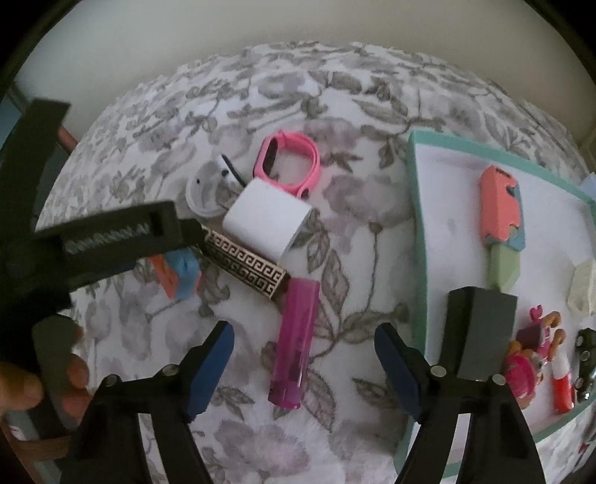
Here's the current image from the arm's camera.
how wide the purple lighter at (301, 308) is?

1.9 cm.

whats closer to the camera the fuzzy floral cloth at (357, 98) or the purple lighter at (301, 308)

The purple lighter.

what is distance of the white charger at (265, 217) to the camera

13.2 cm.

